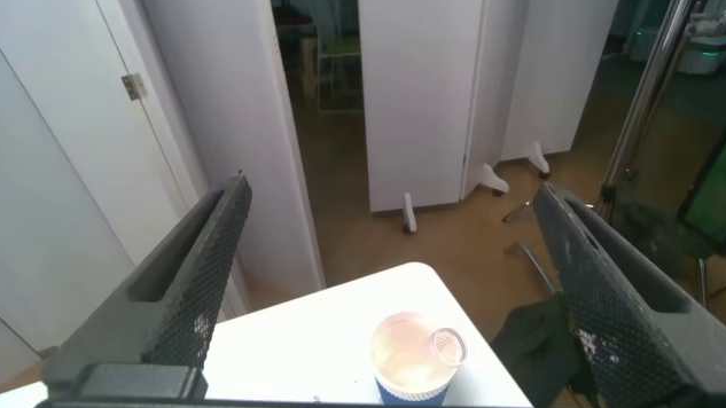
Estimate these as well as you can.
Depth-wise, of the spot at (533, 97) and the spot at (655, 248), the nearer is the spot at (655, 248).
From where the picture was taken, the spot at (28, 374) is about 4.0 feet away.
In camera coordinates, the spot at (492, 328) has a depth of 3.9 feet.
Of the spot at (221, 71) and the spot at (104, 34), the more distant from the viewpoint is the spot at (221, 71).
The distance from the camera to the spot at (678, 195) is 5.6 feet.
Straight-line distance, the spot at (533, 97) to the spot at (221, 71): 4.7 feet.
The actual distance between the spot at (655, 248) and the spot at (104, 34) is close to 5.2 feet.
